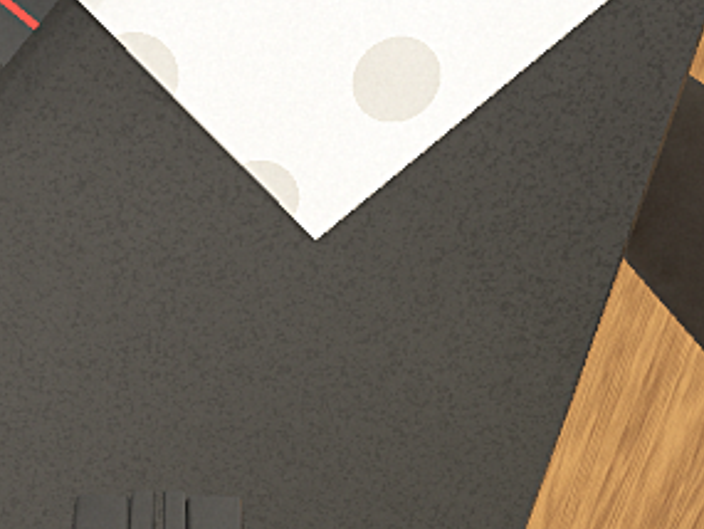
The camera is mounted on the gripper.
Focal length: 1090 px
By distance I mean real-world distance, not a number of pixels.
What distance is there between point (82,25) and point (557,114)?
about 10.1 centimeters
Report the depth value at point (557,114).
about 24.0 centimeters
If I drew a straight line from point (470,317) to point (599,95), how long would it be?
about 5.7 centimeters
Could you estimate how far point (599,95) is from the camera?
about 24.0 centimeters
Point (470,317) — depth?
about 26.0 centimeters
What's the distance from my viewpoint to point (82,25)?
about 21.2 centimeters
